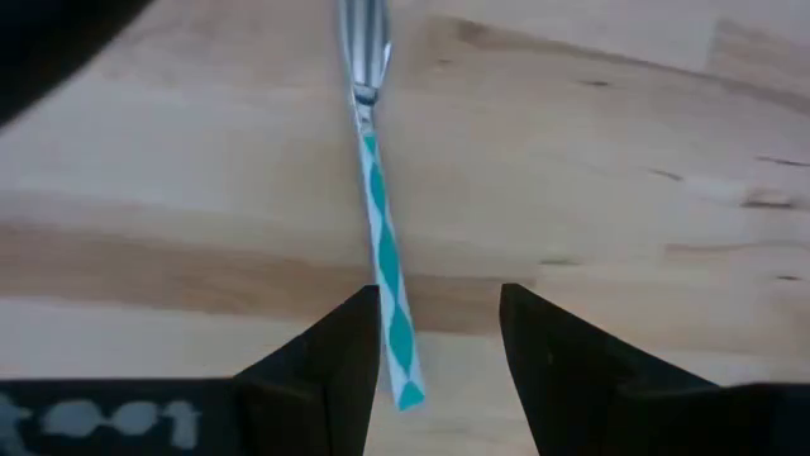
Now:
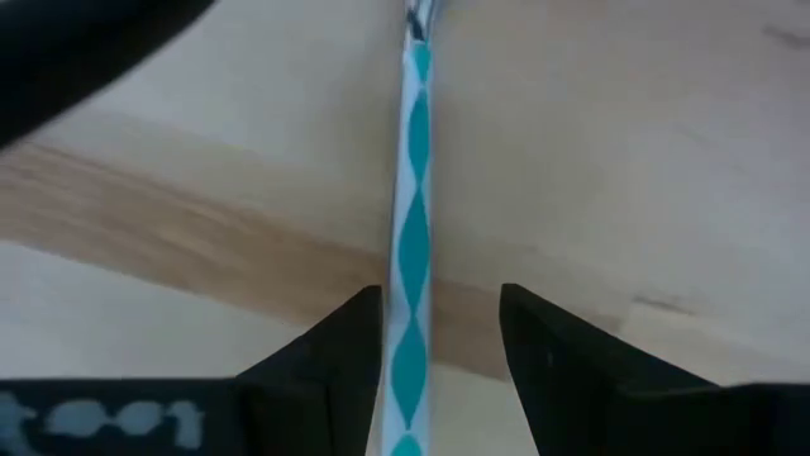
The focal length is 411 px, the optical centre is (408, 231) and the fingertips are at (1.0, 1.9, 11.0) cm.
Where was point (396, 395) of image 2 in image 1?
[395, 355]
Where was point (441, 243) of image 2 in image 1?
[405, 249]
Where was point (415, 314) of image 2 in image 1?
[397, 300]
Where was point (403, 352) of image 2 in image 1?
[394, 324]
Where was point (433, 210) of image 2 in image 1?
[396, 228]
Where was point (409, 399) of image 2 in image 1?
[404, 358]
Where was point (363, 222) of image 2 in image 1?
[345, 246]
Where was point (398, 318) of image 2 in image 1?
[386, 303]
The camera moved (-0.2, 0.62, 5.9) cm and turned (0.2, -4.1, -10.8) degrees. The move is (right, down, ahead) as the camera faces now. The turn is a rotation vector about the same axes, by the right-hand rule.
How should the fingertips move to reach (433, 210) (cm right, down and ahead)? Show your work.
Same point in image 1: (396, 228)
Lens distortion: small
With the camera's turn undone = (396, 228) rotated by (-0.2, 4.1, 10.8) degrees = (426, 230)
Disparity in y = 230 - 210 = 20 px
Pixels from centre = 230 - 231 = -1 px
Depth = (focal length * move down - pixels from centre * move ahead) / disparity = (411 * 0.62 - (-1) * 5.9) / 20 = (254.82 - (-5.9)) / 20 = 260.72 / 20 = 13.0 cm
Right of the camera = (x - centre x) * depth / focal length = (433 - 408) * 13.0 / 411 = 0.8 cm
Down from the camera = (y - centre y) * depth / focal length = (210 - 231) * 13.0 / 411 = -0.7 cm
From the fingertips = (right, down, depth) - fingertips = (0.8, -0.7, 13.0) - (1.0, 1.9, 11.0) = (-0.2, -2.6, 2.0) cm
Between the fingers? no
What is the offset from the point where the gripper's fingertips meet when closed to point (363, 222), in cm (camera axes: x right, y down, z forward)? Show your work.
Same point in image 1: (345, 246)
Lens distortion: small
With the camera's turn undone = (345, 246) rotated by (-0.2, 4.1, 10.8) degrees = (373, 238)
Disparity in y = 238 - 222 = 16 px
Pixels from centre = 238 - 231 = 7 px
Depth = (focal length * move down - pixels from centre * move ahead) / disparity = (411 * 0.62 - 7 * 5.9) / 16 = (254.82 - 41.3) / 16 = 213.52 / 16 = 13.3 cm
Right of the camera = (x - centre x) * depth / focal length = (363 - 408) * 13.3 / 411 = -1.5 cm
Down from the camera = (y - centre y) * depth / focal length = (222 - 231) * 13.3 / 411 = -0.3 cm
From the fingertips = (right, down, depth) - fingertips = (-1.5, -0.3, 13.3) - (1.0, 1.9, 11.0) = (-2.5, -2.2, 2.3) cm
Between the fingers? no
